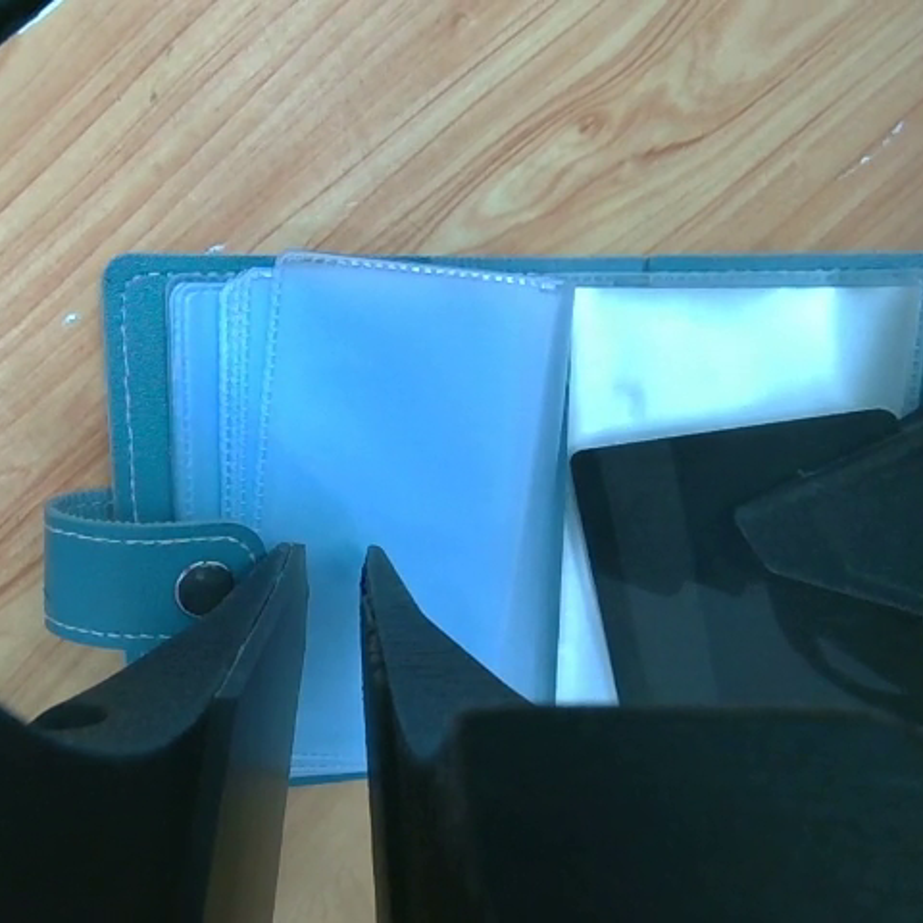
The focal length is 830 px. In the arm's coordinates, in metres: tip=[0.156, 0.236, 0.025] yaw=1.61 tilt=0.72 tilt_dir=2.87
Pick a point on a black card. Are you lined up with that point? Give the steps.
Black card: pixel (729, 635)
Where the gripper would land if it went straight down: (322, 562)
Offset right in the image: about 0.074 m
Offset up in the image: about -0.015 m
Image right, in the arm's axes = (cos(yaw), sin(yaw)) = (cos(1.61), sin(1.61)) = (-0.039, 0.999)
Image up, in the arm's axes = (-sin(yaw), cos(yaw)) = (-0.999, -0.039)
Move = offset right * image right + offset up * image up = 0.074 * (-0.039, 0.999) + (-0.015) * (-0.999, -0.039) = (0.012, 0.075) m
Target = tip + move = (0.156, 0.236) + (0.012, 0.075) = (0.168, 0.311) m
Distance to move = sqrt(0.012^2 + 0.075^2) = 0.076 m
Lined up (within 0.02 m)? 0.076 >= 0.02, so no
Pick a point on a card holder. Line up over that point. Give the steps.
Card holder: pixel (714, 341)
Where the gripper would land if it went straight down: (322, 562)
Offset right in the image: about 0.078 m
Offset up in the image: about 0.039 m
Image right, in the arm's axes = (cos(yaw), sin(yaw)) = (cos(1.61), sin(1.61)) = (-0.039, 0.999)
Image up, in the arm's axes = (-sin(yaw), cos(yaw)) = (-0.999, -0.039)
Move = offset right * image right + offset up * image up = 0.078 * (-0.039, 0.999) + 0.039 * (-0.999, -0.039) = (-0.042, 0.076) m
Target = tip + move = (0.156, 0.236) + (-0.042, 0.076) = (0.114, 0.312) m
Distance to move = sqrt((-0.042)^2 + 0.076^2) = 0.087 m
Lined up already (within 0.02 m)? 0.087 >= 0.02, so no
